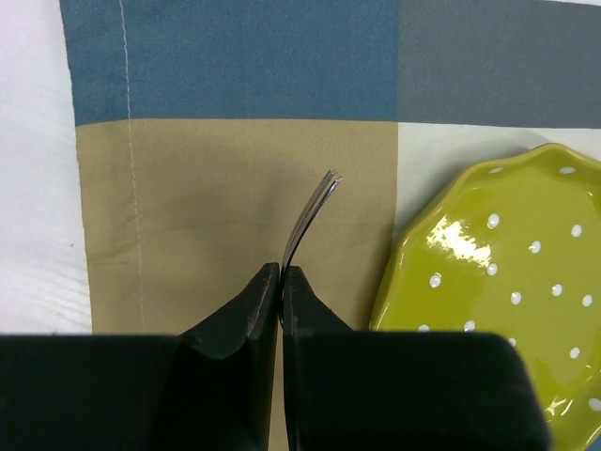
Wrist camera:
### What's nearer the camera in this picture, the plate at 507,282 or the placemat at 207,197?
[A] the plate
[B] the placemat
B

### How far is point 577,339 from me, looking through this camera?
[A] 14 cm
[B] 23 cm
B

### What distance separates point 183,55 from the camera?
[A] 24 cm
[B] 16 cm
B

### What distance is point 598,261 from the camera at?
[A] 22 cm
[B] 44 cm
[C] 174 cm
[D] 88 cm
A

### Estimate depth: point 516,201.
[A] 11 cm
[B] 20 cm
B

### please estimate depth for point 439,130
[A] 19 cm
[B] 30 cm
A

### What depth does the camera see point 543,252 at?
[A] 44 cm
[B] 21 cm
B

